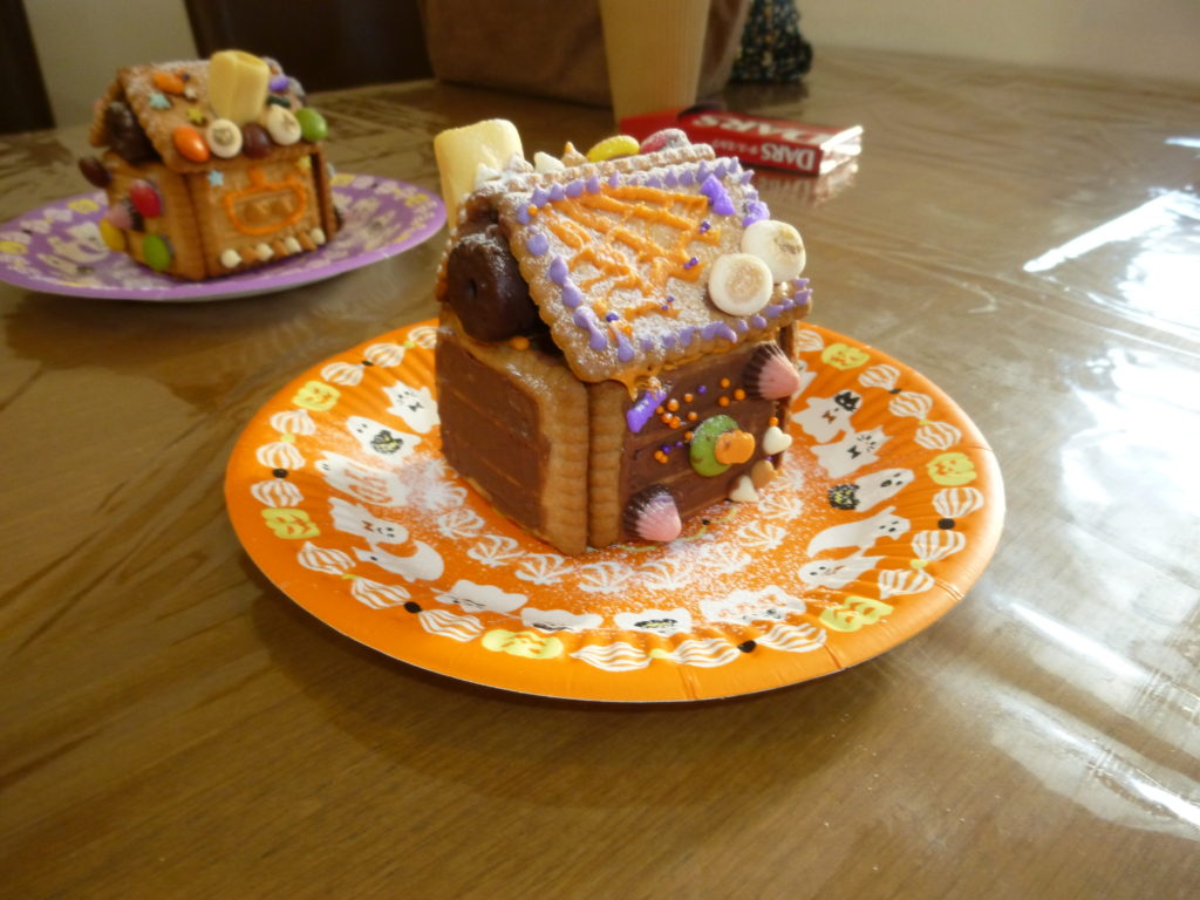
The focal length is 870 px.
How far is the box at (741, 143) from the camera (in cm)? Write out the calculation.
Opposite edges: (618, 125), (859, 154)
Physical size ≈ 15.5 cm
Size in the image = √((859 - 618)² + (154 - 125)²) = 243 px
Distance from the camera = focal length · physical size / size in the image = 870 · 15.5 / 243 = 55.5 cm
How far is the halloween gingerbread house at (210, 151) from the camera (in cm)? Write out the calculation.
Opposite edges: (79, 165), (328, 166)
Physical size ≈ 10.2 cm
Size in the image = √((328 - 79)² + (166 - 165)²) = 249 px
Distance from the camera = focal length · physical size / size in the image = 870 · 10.2 / 249 = 35.6 cm
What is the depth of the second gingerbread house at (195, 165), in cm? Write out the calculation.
Opposite edges: (79, 168), (329, 168)
Physical size ≈ 10.2 cm
Size in the image = 329 - 79 = 250 px
Distance from the camera = focal length · physical size / size in the image = 870 · 10.2 / 250 = 35.5 cm
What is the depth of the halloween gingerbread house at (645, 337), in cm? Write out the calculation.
Opposite edges: (622, 138), (622, 541)
Physical size ≈ 9.5 cm
Size in the image = 541 - 138 = 403 px
Distance from the camera = focal length · physical size / size in the image = 870 · 9.5 / 403 = 20.5 cm
